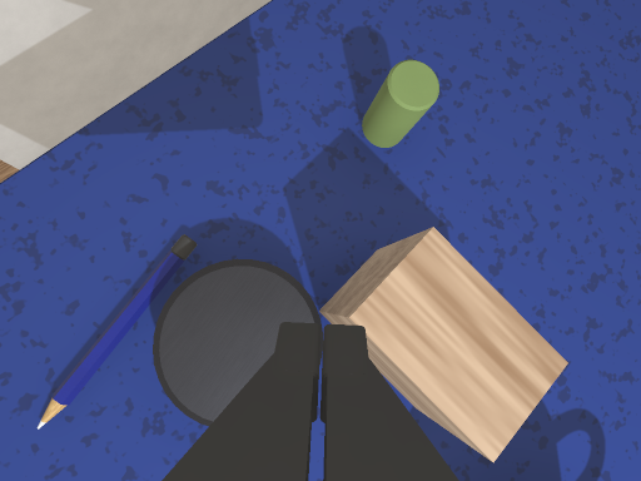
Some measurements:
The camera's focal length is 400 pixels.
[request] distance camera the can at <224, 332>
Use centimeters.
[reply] About 19.8 cm.
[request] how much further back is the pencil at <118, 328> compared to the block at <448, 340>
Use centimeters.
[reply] About 4.9 cm.
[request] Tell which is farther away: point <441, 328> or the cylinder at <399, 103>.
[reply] The cylinder at <399, 103>.
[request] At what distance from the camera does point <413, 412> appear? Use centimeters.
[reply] About 24.1 cm.
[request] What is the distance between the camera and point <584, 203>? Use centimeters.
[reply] About 28.0 cm.
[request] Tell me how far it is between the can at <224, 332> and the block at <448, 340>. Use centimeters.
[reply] About 10.6 cm.
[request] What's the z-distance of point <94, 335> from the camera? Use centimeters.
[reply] About 22.1 cm.
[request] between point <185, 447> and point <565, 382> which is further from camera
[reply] Point <565, 382>.
